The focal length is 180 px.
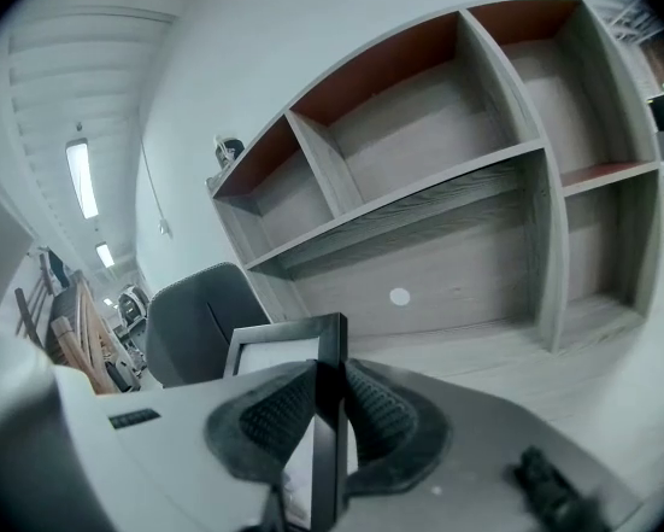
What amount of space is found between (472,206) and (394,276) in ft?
0.72

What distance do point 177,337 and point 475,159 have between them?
665 mm

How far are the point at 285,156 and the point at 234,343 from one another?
424 millimetres

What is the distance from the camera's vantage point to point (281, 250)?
0.36 metres

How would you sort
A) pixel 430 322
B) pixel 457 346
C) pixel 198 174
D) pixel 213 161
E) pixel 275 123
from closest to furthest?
pixel 275 123 < pixel 457 346 < pixel 430 322 < pixel 213 161 < pixel 198 174

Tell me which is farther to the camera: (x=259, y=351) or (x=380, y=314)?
(x=380, y=314)

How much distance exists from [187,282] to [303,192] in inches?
15.28

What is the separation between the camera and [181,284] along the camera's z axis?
39.3 cm

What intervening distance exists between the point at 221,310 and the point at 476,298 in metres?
0.67

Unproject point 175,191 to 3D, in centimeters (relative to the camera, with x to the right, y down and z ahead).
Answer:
(-88.8, -43.3, 80.6)

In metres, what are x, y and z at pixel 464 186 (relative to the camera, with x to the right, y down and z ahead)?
(0.234, -0.142, 0.268)

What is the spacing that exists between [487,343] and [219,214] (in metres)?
0.70

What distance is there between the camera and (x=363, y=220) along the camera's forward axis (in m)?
0.38

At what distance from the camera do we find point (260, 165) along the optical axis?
0.39 meters

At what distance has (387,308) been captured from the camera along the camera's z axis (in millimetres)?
453

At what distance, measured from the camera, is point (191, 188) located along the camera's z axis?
2.326 feet

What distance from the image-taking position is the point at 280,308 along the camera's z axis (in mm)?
504

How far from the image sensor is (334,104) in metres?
0.27

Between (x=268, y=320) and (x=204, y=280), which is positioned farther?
(x=268, y=320)

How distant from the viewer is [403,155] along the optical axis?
1.011 ft

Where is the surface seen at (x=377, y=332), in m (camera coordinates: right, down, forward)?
(0.132, 0.190, 0.496)

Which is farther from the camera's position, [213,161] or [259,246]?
[213,161]

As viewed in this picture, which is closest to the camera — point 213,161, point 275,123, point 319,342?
point 319,342
